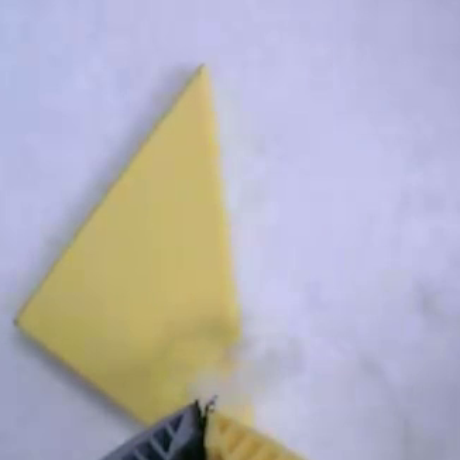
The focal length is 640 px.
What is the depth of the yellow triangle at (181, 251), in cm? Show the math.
True span ≈ 3.4 cm
Opposite edges: (106, 196), (233, 290)
Span in pixels = √((233 − 106)² + (290 − 196)²) = 158 px
Distance = focal length × true span / span in pixels = 640 × 3.4 / 158 = 13.8 cm
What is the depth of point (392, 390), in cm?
14.9
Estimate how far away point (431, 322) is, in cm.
14.7
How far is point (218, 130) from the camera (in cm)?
14.2
